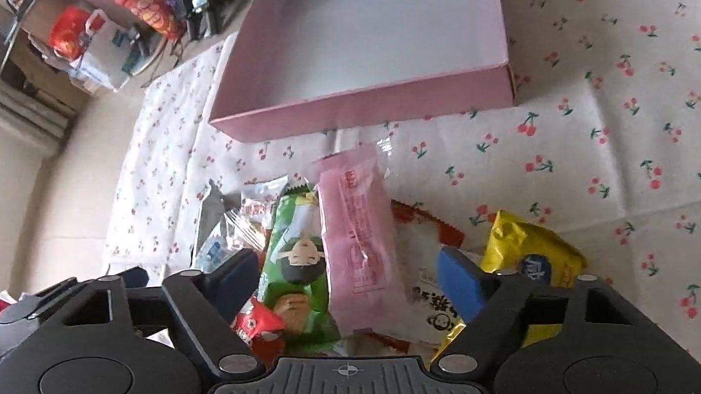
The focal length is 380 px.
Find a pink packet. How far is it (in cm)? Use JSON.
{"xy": [366, 287], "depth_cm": 17.0}
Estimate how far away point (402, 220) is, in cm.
20.9
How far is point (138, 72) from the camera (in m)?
1.567
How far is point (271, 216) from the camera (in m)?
0.250
